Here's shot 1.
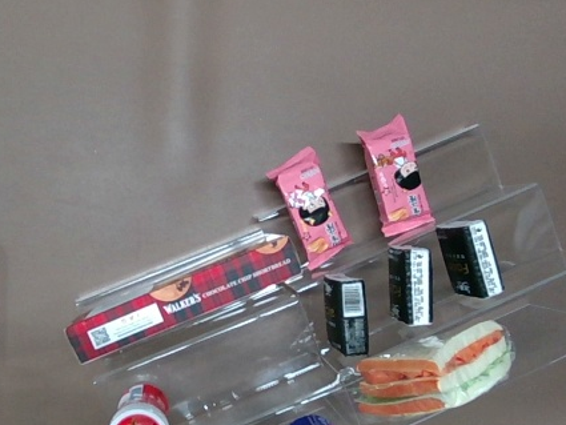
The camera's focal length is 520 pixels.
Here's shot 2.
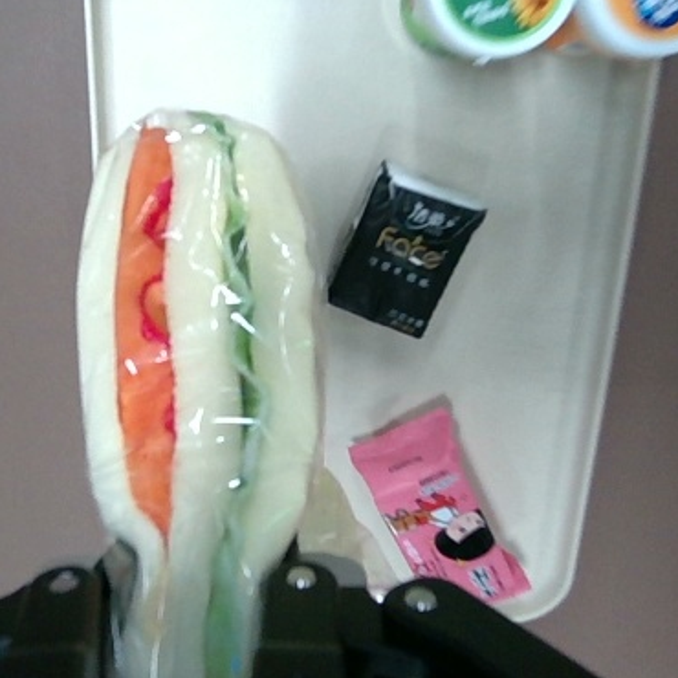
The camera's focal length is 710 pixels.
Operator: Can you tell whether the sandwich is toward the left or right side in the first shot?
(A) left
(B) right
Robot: B
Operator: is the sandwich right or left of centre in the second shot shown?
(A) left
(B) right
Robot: A
